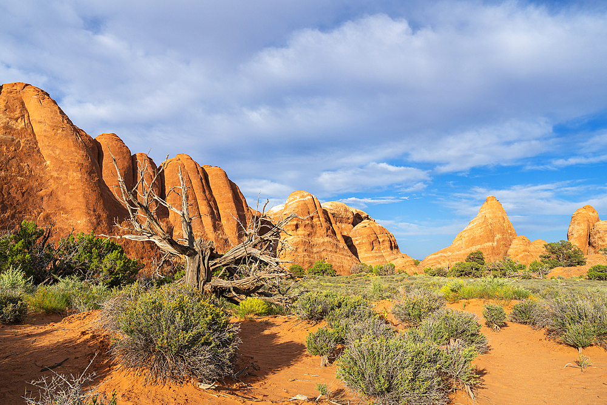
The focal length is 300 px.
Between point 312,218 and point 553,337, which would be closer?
point 553,337

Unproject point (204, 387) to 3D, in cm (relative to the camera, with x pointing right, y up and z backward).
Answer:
(-136, -254, -408)

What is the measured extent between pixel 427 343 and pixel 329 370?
2025mm

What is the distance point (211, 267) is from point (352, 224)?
2474 inches

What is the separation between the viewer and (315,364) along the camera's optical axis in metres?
6.12

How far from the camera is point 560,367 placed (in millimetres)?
6312

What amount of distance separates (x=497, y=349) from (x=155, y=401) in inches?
322

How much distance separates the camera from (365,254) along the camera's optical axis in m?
59.6

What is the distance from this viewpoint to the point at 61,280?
10820 mm

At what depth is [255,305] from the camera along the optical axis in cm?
1038

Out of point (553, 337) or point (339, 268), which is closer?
point (553, 337)

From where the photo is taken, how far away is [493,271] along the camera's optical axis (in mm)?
39281

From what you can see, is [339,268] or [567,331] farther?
[339,268]

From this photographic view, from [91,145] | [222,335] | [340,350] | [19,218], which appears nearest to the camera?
[222,335]

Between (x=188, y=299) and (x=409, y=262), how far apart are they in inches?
2201

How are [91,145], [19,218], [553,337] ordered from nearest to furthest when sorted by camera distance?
[553,337] → [19,218] → [91,145]

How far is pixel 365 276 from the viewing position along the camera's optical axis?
40219mm

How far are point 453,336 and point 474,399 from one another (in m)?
2.52

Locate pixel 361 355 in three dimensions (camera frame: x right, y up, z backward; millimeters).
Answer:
(851, -2246, -4348)

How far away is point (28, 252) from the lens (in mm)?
12062

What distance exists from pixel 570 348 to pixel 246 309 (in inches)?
353

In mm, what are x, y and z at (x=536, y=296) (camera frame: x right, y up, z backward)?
(10079, -4037, -12789)

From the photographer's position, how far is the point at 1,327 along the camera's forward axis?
6129 millimetres
